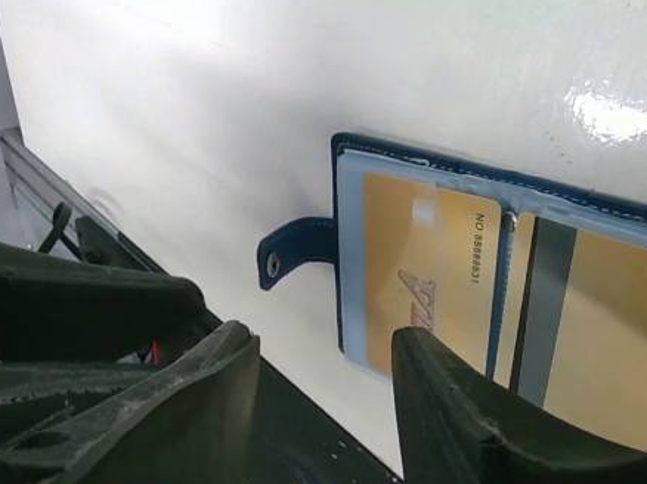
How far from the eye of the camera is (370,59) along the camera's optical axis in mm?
203

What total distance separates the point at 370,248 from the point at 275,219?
0.234 ft

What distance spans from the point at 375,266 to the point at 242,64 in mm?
110

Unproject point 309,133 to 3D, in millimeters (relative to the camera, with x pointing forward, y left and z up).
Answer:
(239, 6, 44)

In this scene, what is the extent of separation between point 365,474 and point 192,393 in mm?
224

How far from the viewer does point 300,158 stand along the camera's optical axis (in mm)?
249

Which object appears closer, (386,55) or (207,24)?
(386,55)

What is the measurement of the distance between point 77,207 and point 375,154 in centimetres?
37.2

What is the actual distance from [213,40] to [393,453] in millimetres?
209

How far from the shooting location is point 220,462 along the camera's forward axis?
10.5 centimetres

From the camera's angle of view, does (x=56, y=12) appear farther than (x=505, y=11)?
Yes

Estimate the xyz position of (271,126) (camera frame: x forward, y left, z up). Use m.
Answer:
(0.257, 0.023, 0.051)

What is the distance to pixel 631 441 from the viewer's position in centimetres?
16.4

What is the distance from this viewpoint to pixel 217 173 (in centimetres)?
30.3

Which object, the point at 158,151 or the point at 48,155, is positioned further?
the point at 48,155

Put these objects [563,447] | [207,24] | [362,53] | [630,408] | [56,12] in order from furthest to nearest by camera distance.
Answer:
[56,12] > [207,24] > [362,53] > [630,408] > [563,447]

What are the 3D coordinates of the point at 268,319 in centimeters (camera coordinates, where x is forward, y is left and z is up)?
(31.5, 3.0, -4.2)

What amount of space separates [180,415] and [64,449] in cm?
2.0

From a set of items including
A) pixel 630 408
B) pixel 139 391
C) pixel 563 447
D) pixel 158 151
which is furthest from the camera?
pixel 158 151

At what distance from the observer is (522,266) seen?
17.4 cm

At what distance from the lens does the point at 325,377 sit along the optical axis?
0.954 ft

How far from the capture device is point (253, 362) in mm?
145

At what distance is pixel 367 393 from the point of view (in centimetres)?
26.9
